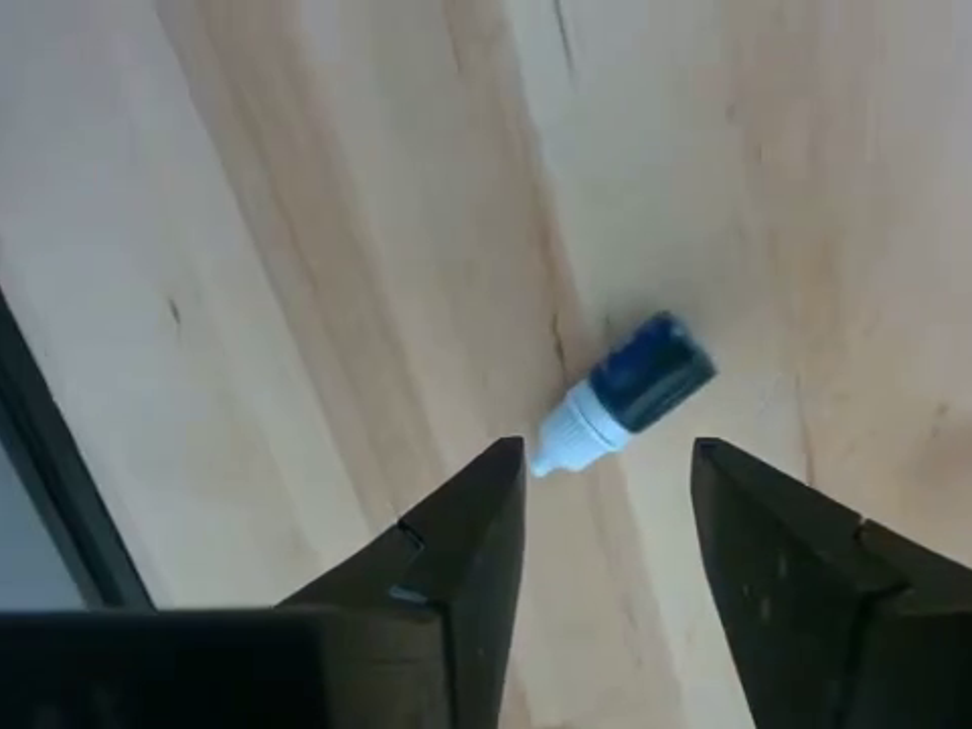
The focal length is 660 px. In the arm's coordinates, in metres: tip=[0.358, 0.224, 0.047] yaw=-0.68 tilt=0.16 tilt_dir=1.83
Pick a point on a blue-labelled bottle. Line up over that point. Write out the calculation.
Blue-labelled bottle: at (655, 371)
Going straight down, the gripper lands at: (631, 398)
Error right in the picture ~ 0.005 m
Error up in the picture ~ 0.005 m
Picture right, in the arm's axes = (cos(yaw), sin(yaw)) = (cos(-0.68), sin(-0.68)) = (0.778, -0.629)
Picture up, in the arm's axes = (-sin(yaw), cos(yaw)) = (0.629, 0.778)
Move = error right * picture right + error up * picture up = 0.005 * (0.778, -0.629) + 0.005 * (0.629, 0.778) = (0.007, 0.001) m
New position = tip + move = (0.358, 0.224) + (0.007, 0.001) = (0.365, 0.225) m
Length of the move = sqrt(0.007**2 + 0.001**2) = 0.007 m
Lined up before moving (within 0.02 m)? 0.007 < 0.02, so yes
